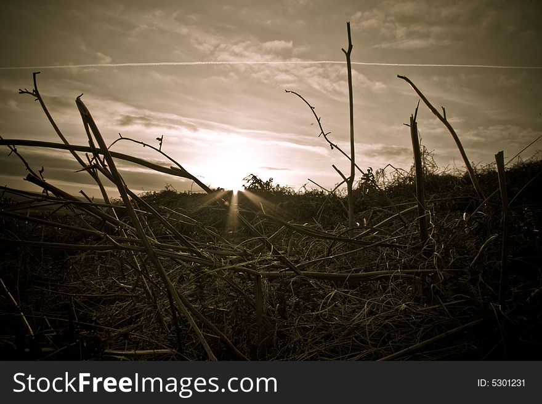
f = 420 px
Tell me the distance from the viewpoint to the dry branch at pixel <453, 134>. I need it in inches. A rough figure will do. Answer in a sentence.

The camera is 45in from the dry branch at pixel <453, 134>.

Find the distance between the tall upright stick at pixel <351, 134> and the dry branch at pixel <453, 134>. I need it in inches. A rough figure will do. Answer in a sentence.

That's roughly 11in.

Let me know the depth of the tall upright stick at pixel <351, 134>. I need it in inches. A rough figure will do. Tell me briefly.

About 47in from the camera.

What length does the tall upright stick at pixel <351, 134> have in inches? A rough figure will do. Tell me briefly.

About 24in, I think.

